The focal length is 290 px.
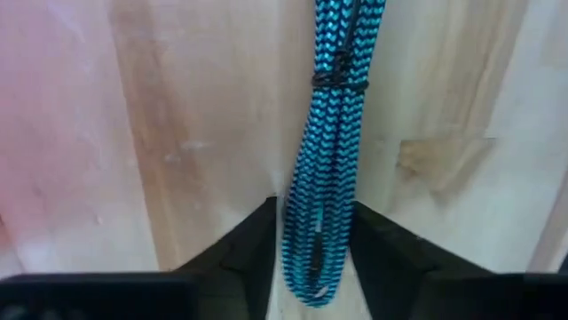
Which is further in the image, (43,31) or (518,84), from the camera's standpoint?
(518,84)

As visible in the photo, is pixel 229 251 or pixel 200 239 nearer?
pixel 229 251

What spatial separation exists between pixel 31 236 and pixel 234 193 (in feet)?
0.21

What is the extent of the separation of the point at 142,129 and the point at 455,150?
102 millimetres

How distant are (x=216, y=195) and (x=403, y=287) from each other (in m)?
0.06

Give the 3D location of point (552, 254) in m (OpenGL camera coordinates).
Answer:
(0.125, -0.043, -0.134)

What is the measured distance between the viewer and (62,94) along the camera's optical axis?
7.3 cm

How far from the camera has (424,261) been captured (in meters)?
0.06

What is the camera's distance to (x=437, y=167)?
101 mm

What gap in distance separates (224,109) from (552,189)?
134 millimetres

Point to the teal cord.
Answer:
(321, 152)

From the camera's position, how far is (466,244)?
122 mm

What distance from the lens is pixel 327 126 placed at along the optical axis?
3.08 inches

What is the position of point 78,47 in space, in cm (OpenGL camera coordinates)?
(-5.1, 2.8, -7.0)

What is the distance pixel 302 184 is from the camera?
0.280 feet

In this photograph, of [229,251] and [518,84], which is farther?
[518,84]

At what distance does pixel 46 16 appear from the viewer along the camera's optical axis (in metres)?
0.07

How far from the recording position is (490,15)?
83 millimetres
